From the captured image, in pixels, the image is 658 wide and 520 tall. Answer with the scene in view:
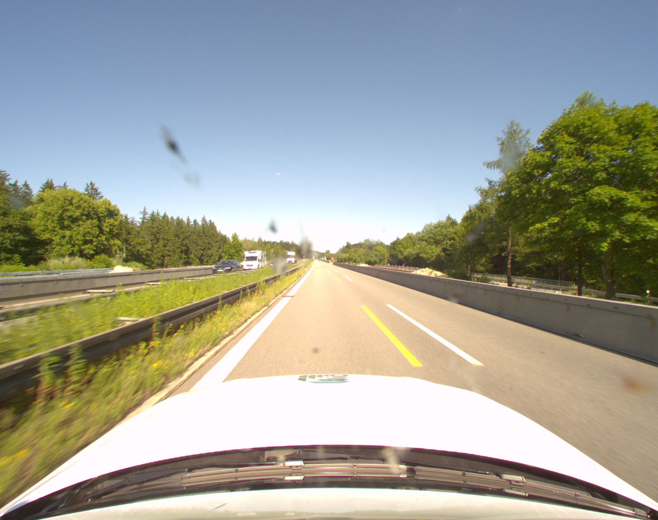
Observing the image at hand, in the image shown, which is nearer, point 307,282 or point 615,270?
point 615,270

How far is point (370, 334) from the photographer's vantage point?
623 centimetres

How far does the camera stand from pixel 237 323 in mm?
6876

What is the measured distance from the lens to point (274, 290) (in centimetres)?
1278

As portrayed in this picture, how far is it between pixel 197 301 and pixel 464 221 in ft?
76.6

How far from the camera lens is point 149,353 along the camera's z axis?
4087mm

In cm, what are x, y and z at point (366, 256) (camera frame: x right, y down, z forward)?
(881, -72, 7463)

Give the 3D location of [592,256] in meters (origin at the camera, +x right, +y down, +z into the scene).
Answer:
(12.62, -0.16, 15.20)

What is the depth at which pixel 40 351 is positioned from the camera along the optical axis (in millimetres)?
2595

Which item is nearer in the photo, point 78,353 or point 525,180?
point 78,353

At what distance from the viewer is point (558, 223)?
44.0 ft

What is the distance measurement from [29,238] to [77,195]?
1061cm

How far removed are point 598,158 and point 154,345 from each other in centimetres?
1456

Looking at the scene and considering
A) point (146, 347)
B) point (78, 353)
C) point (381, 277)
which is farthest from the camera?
point (381, 277)

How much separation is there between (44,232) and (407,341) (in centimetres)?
6819

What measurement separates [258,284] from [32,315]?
25.1 ft

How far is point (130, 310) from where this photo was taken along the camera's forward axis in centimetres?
444

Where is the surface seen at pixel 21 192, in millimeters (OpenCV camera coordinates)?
(-74731, -16230, 71758)

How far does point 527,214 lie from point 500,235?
5.20 meters

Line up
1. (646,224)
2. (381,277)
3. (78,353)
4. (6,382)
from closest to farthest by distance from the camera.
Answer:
(6,382), (78,353), (646,224), (381,277)

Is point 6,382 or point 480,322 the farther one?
point 480,322

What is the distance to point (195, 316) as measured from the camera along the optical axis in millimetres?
6053

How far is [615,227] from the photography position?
11.6 m
